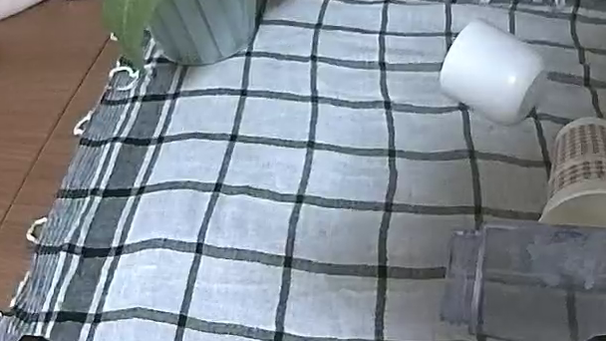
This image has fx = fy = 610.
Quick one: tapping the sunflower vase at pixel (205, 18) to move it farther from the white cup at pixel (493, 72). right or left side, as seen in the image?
Right.
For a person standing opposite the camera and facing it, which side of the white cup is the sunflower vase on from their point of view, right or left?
Right.
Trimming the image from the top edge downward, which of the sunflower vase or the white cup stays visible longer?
The white cup.
